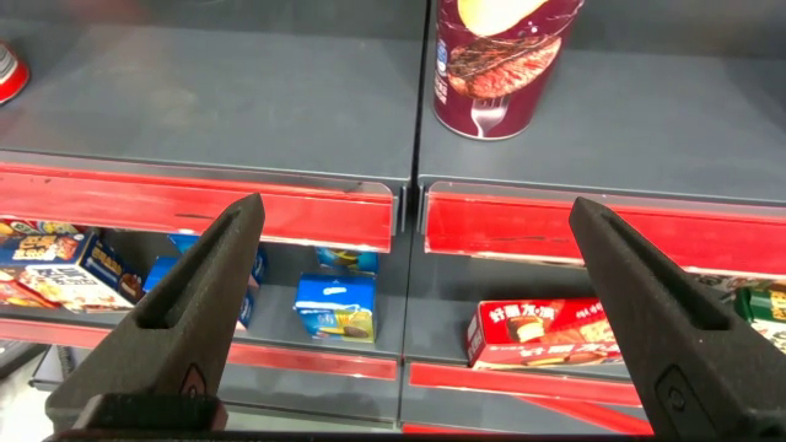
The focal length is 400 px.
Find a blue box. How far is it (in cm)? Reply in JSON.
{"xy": [334, 301], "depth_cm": 47.9}
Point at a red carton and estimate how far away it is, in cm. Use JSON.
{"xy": [525, 333], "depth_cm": 47.0}
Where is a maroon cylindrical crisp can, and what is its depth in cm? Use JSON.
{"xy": [500, 36], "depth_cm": 19.3}
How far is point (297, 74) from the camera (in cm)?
28.6
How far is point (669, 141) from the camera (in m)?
0.242
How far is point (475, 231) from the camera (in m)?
0.235
